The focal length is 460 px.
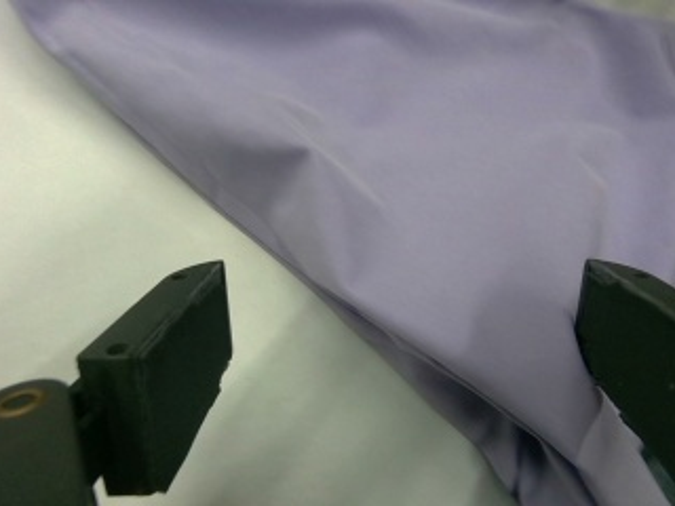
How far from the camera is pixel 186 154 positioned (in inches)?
5.69

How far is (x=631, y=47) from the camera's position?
0.633 feet

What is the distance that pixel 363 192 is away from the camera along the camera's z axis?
5.72 inches

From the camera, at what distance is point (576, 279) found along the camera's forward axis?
126 mm

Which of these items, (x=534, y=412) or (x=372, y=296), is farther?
(x=372, y=296)

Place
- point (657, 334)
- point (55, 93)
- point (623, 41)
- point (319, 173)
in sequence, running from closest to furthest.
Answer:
point (657, 334) < point (319, 173) < point (55, 93) < point (623, 41)

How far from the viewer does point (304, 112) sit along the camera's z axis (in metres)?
0.164

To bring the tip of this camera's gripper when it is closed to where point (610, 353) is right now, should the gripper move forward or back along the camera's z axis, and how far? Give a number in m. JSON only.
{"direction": "back", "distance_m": 0.026}

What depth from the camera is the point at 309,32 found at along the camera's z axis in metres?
0.174

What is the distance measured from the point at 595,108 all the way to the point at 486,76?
0.048 m

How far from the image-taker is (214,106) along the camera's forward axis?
145 millimetres

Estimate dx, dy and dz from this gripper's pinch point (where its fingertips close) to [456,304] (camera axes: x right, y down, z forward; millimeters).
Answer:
(15, 6, 6)

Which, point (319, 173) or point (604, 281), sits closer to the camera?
point (604, 281)

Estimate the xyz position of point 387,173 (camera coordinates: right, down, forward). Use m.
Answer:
(0.017, -0.027, 0.156)

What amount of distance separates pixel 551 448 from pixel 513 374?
1.8cm

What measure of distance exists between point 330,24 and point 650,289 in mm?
148

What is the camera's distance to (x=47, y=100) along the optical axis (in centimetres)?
16.0

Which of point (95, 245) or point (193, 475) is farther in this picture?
point (95, 245)

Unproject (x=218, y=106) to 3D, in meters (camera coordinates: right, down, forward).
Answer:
(-0.037, -0.046, 0.146)

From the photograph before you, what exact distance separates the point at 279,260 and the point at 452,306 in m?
0.052

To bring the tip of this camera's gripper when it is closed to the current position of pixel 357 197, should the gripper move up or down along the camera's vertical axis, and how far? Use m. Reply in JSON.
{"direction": "up", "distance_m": 0.025}

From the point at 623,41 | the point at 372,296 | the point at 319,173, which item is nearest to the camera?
the point at 372,296

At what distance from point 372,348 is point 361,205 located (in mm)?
44

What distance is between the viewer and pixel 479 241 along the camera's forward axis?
137mm

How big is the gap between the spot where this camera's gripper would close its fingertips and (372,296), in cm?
1.1

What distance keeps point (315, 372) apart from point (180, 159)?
0.078 metres

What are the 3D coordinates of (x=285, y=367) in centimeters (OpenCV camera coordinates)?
(-1.4, 3.2, 12.9)
